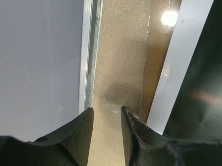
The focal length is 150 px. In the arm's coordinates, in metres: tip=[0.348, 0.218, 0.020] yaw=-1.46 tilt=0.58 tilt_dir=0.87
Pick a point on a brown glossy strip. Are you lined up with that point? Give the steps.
Brown glossy strip: at (155, 51)
Where the gripper would land: (111, 105)
Gap right in the image ≈ 0.040 m
Gap up in the image ≈ 0.060 m
Image right, in the arm's axes = (cos(yaw), sin(yaw)) = (cos(-1.46), sin(-1.46)) = (0.111, -0.994)
Image up, in the arm's axes = (-sin(yaw), cos(yaw)) = (0.994, 0.111)
Move = gap right × image right + gap up × image up = 0.040 × (0.111, -0.994) + 0.060 × (0.994, 0.111) = (0.064, -0.033) m
Goal = tip + move = (0.348, 0.218) + (0.064, -0.033) = (0.412, 0.185) m
Distance to move = √(0.064² + (-0.033)²) = 0.072 m
Lined up (within 0.02 m)? 0.072 ≥ 0.02, so no
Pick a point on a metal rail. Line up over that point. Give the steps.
Metal rail: at (87, 51)
Where the gripper would land: (111, 105)
Gap right in the image ≈ -0.033 m
Gap up in the image ≈ 0.051 m
Image right, in the arm's axes = (cos(yaw), sin(yaw)) = (cos(-1.46), sin(-1.46)) = (0.111, -0.994)
Image up, in the arm's axes = (-sin(yaw), cos(yaw)) = (0.994, 0.111)
Move = gap right × image right + gap up × image up = -0.033 × (0.111, -0.994) + 0.051 × (0.994, 0.111) = (0.047, 0.038) m
Goal = tip + move = (0.348, 0.218) + (0.047, 0.038) = (0.395, 0.256) m
Distance to move = √(0.047² + 0.038²) = 0.060 m
Lined up before moving (within 0.02 m)? 0.060 ≥ 0.02, so no
